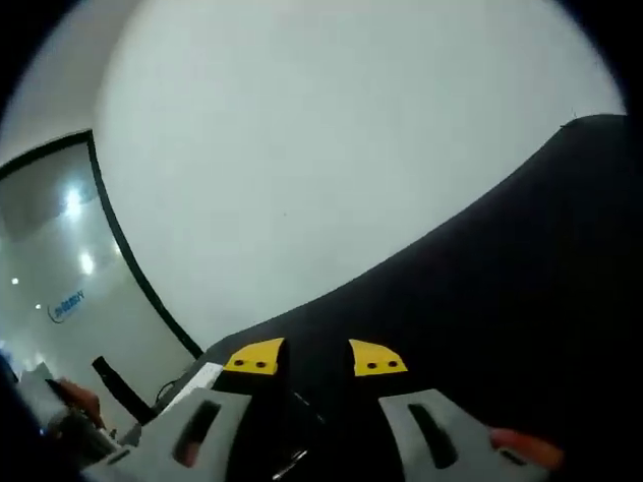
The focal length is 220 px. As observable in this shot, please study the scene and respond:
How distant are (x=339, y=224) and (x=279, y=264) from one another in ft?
0.513

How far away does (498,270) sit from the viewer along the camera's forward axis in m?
0.131

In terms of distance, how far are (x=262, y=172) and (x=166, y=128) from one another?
0.355 m

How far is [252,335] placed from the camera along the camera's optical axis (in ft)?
1.477

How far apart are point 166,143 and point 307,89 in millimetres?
415

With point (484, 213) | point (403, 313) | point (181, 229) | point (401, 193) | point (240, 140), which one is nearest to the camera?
point (403, 313)

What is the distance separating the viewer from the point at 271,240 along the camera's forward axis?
41.1 centimetres

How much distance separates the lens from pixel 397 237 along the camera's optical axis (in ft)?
1.071

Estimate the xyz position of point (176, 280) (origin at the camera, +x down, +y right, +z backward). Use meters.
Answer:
(0.140, -0.511, -0.628)

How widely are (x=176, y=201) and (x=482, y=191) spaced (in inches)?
26.37

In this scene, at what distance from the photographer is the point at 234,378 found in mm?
68

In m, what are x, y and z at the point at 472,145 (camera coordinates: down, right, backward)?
(-0.138, 0.220, -0.234)

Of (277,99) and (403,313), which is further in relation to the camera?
(277,99)

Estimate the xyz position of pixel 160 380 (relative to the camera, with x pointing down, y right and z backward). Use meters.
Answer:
(0.625, -0.713, -0.596)

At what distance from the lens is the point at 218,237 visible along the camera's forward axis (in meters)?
0.462

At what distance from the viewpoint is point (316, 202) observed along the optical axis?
1.150 ft

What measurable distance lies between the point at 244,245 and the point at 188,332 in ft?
2.262

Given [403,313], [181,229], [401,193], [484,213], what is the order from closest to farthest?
1. [403,313]
2. [484,213]
3. [401,193]
4. [181,229]

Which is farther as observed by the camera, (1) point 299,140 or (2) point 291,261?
(2) point 291,261

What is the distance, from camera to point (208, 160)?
0.392 m

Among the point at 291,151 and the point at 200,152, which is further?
the point at 200,152

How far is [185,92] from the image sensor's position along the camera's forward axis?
1.129 ft

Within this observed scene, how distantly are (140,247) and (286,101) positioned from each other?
0.843 meters
